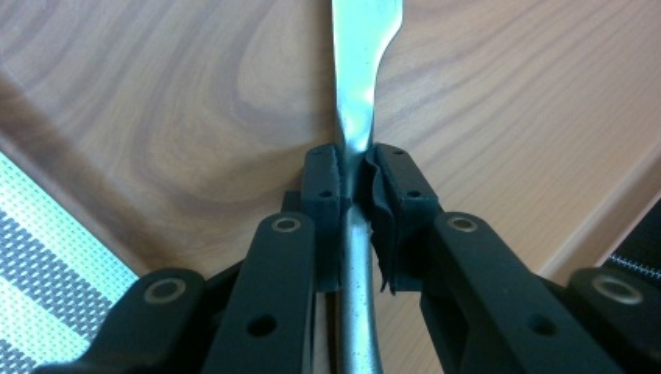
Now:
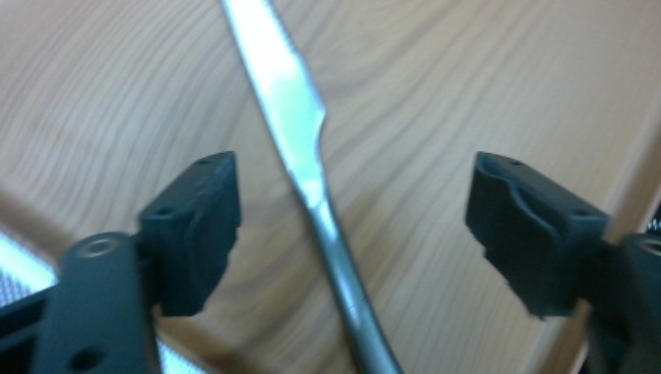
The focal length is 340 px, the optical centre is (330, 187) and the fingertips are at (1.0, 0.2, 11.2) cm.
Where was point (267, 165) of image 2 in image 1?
[299, 68]
